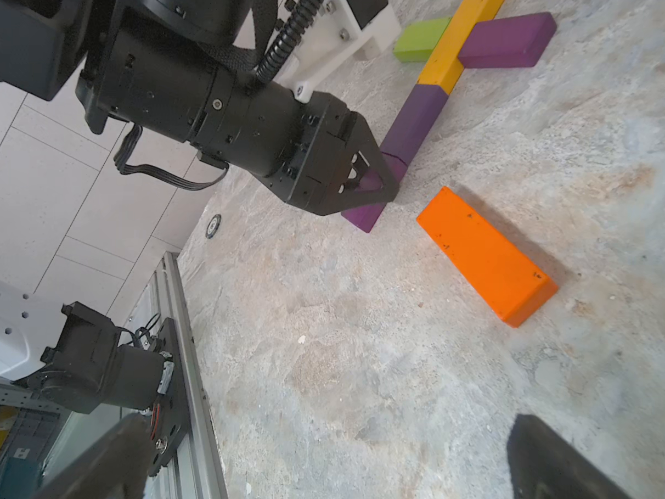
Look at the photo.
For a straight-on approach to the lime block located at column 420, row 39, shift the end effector 8.2 cm to the right and 7.4 cm up.
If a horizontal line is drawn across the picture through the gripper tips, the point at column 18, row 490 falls below it.
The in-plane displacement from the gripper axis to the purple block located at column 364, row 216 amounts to 2.7 cm to the right and 4.5 cm down.
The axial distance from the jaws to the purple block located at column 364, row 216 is 20.7 cm.
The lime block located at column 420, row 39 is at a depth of 34.1 cm.
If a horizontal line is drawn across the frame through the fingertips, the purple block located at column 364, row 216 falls above it.
